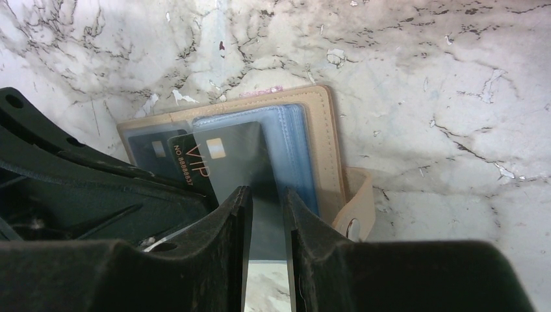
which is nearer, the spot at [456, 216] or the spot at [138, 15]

The spot at [456, 216].

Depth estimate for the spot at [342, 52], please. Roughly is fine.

0.12 m.

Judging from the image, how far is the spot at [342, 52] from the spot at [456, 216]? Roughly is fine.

0.09 m.

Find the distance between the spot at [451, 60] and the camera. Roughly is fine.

0.10 m.

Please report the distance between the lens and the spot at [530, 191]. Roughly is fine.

0.11 m.

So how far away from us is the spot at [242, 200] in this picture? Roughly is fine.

0.12 m.

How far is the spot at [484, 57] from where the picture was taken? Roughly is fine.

0.10 m.

